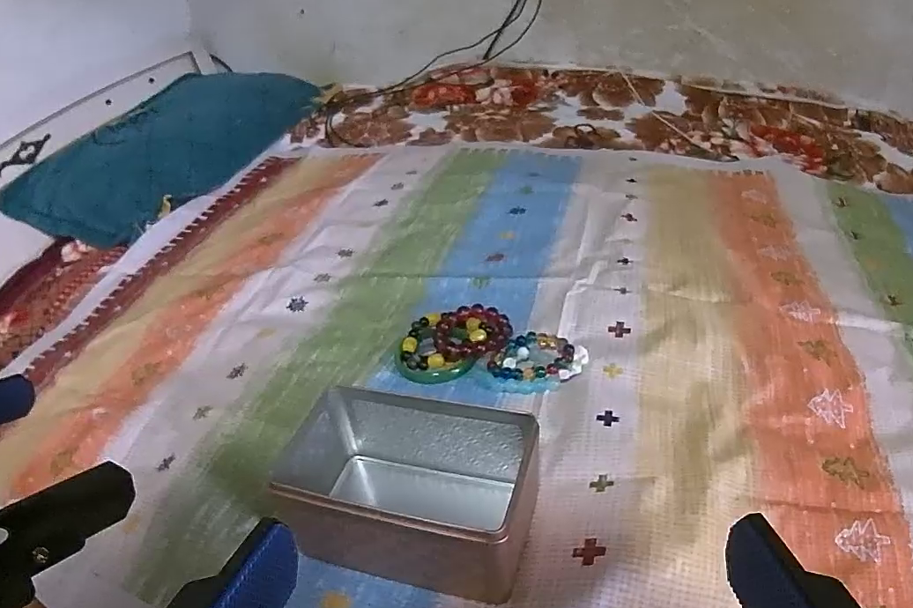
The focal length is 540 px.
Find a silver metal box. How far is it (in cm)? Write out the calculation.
Position in the image: (406, 488)
Edge pixels: (385, 576), (421, 397)
Apparent span = sqrt((421 - 385)^2 + (576 - 397)^2) = 183 px
Real span ≈ 11.1 cm
Distance = focal length * real span / apparent span = 540 * 11.1 / 183 = 32.8 cm
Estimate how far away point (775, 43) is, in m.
0.840
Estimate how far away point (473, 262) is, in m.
0.577
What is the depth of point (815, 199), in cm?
68.7
